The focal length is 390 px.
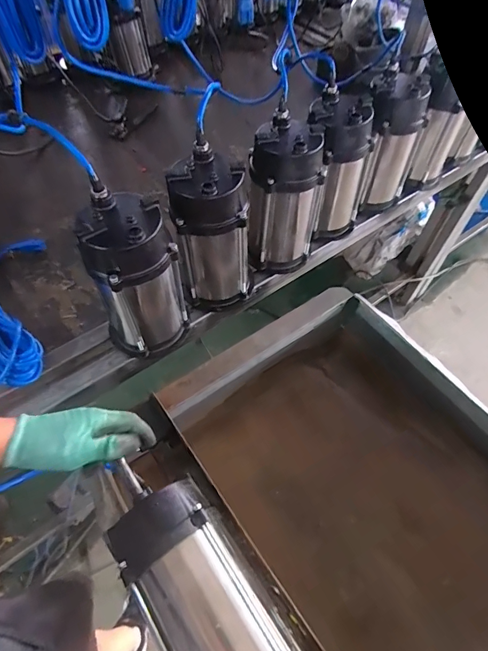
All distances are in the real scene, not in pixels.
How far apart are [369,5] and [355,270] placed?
90.5cm

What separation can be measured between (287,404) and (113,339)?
367 millimetres

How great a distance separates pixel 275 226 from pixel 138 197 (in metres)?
0.28

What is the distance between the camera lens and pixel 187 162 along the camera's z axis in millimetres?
572

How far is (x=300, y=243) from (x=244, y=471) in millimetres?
463

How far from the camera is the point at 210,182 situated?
550 millimetres

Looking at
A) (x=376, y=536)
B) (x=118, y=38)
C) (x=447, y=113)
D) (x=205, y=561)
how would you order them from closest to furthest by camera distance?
(x=205, y=561)
(x=376, y=536)
(x=447, y=113)
(x=118, y=38)

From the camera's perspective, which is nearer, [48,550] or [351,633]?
[351,633]

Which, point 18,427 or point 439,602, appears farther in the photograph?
point 439,602

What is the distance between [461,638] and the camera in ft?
1.96

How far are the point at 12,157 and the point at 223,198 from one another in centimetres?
71.9

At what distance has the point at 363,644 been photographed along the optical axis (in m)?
0.63

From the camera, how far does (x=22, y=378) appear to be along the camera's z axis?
2.082 ft

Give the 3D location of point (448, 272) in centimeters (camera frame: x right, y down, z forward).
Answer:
(92.0, -23.8, 176.8)

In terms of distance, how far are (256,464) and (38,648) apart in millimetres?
448

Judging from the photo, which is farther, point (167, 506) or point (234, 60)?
point (234, 60)

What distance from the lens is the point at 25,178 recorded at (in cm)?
98.6

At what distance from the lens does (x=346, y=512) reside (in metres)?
0.76

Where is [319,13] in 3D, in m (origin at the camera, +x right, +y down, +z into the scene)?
(0.276, -1.146, 1.447)

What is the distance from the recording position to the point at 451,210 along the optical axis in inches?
50.79

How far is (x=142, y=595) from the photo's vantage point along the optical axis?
0.40 m

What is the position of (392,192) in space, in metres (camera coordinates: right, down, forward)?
(0.329, -0.295, 0.872)

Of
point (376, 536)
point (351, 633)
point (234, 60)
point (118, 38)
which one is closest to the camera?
point (351, 633)
